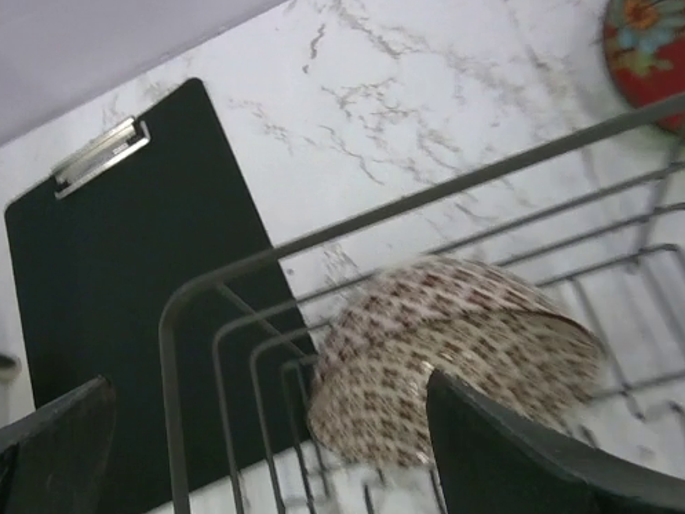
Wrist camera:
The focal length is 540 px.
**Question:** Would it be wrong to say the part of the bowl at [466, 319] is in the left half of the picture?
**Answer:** Yes.

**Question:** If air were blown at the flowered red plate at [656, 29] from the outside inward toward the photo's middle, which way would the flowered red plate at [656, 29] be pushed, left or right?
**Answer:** Left.

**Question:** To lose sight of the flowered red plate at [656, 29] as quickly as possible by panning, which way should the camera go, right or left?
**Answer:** Left.

